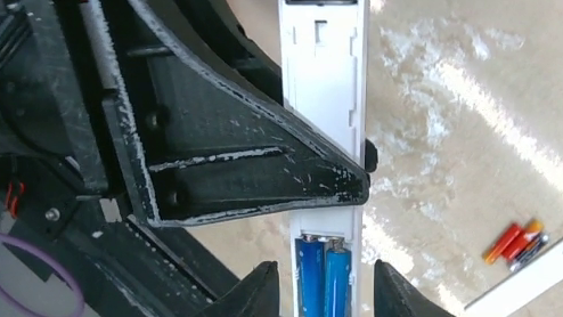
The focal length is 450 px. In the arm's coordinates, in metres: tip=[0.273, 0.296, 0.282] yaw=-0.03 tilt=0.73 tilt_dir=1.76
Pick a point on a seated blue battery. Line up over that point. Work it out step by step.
Seated blue battery: pixel (311, 250)
Going straight down, the gripper lands at: (343, 244)
Error right in the picture ≈ -0.015 m
Error up in the picture ≈ -0.003 m
Picture right, in the arm's axes = (cos(yaw), sin(yaw)) = (cos(-0.03), sin(-0.03)) = (1.000, -0.030)
Picture up, in the arm's axes = (-sin(yaw), cos(yaw)) = (0.030, 1.000)
Move = error right * picture right + error up * picture up = -0.015 * (1.000, -0.030) + (-0.003) * (0.030, 1.000) = (-0.015, -0.003) m
Target = tip + move = (0.273, 0.296) + (-0.015, -0.003) = (0.258, 0.293) m
Distance to move = sqrt((-0.015)^2 + (-0.003)^2) = 0.015 m
Lined up before the move (within 0.02 m)? 0.015 < 0.02, so yes
